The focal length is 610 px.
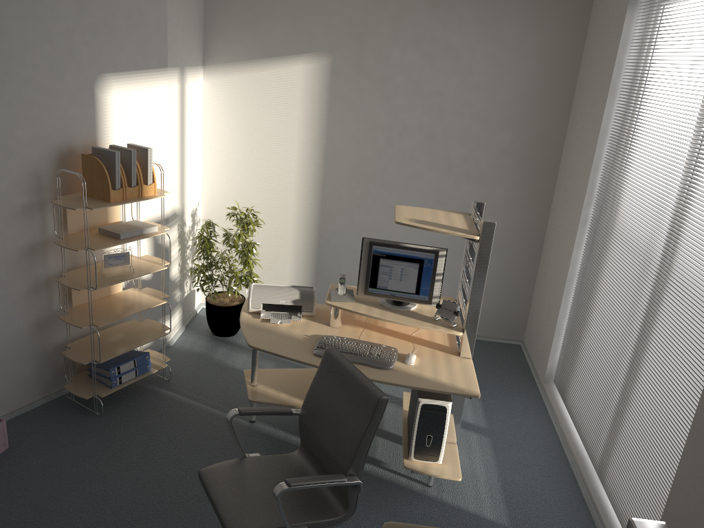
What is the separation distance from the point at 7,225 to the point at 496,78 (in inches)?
143

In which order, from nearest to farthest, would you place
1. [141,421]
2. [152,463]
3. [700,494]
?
[700,494] → [152,463] → [141,421]

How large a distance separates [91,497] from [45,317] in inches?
48.8

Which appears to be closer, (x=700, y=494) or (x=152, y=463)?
(x=700, y=494)

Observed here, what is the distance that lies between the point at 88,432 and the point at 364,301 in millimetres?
1889

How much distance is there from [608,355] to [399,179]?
225cm

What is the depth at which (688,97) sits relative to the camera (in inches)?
121

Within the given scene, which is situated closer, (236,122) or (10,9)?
(10,9)

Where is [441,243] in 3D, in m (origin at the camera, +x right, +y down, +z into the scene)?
(0.78, -0.18, 5.32)

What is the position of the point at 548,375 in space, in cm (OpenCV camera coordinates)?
(154, 87, 477)

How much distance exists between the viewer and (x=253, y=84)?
5.00 metres

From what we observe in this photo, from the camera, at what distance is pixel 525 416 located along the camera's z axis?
440 centimetres

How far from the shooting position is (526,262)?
5313mm

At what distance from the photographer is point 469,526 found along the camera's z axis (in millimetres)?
3314

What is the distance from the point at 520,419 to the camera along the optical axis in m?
4.37

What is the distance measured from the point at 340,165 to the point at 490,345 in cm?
208

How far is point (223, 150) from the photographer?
17.1 feet

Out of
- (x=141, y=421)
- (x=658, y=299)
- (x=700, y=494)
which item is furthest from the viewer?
(x=141, y=421)

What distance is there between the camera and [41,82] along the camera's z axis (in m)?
3.49

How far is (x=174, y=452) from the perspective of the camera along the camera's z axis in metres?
3.67

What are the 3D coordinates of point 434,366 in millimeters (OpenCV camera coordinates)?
(469, 582, 3451)

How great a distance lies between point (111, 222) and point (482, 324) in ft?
10.7

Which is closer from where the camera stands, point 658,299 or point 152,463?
point 658,299
